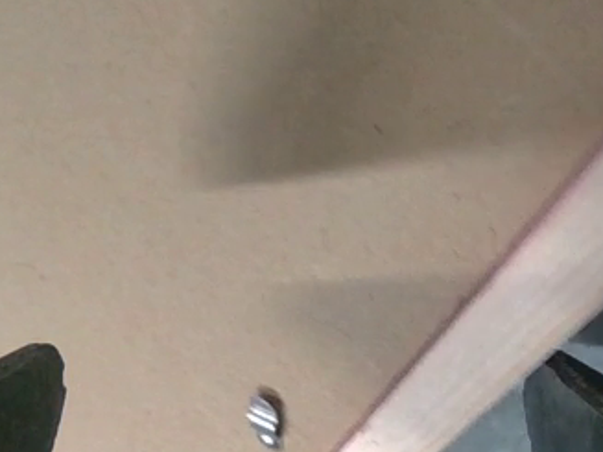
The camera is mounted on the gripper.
**Question:** Let me know the depth of pixel (572, 35). Report lengths in centimetres. Answer in a sentence.
**Answer:** Seen from the camera, pixel (572, 35) lies at a depth of 11.8 centimetres.

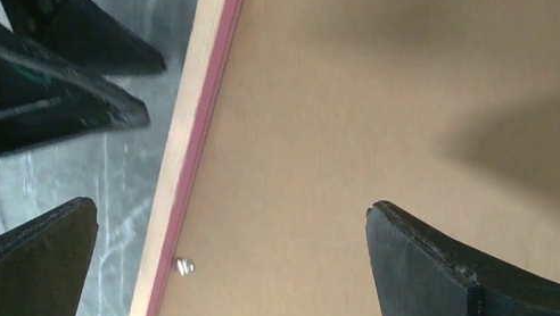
**Question:** Let me know the depth of pixel (281, 0). Report lengths in centimetres. Answer in a sentence.
**Answer:** Seen from the camera, pixel (281, 0) lies at a depth of 19.6 centimetres.

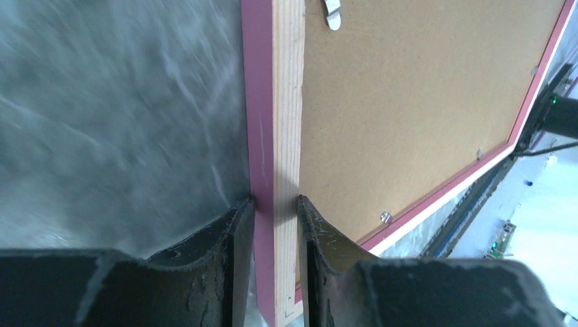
**Question:** Let me know the depth of pixel (447, 156). Report lengths in centimetres. Answer in a sentence.
**Answer:** Seen from the camera, pixel (447, 156) lies at a depth of 28.5 centimetres.

